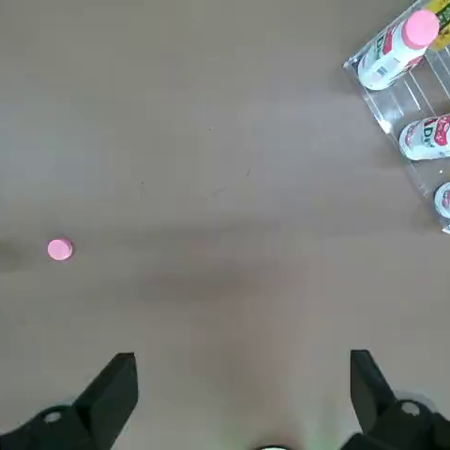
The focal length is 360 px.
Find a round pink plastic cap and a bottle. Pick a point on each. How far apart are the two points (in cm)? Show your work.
Round pink plastic cap: at (422, 25), depth ≈ 42.0 cm
Bottle: at (395, 52), depth ≈ 46.1 cm
Difference across the image ≈ 2.1 cm
Depth difference = 46.1 - 42.0 = 4.1 cm
Straight-line distance = √(difference across the image² + depth difference²) = √(2.1² + 4.1²) = 4.6 cm
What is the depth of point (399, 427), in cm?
8.9
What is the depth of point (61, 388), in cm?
71.7
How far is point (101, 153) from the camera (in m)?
0.643
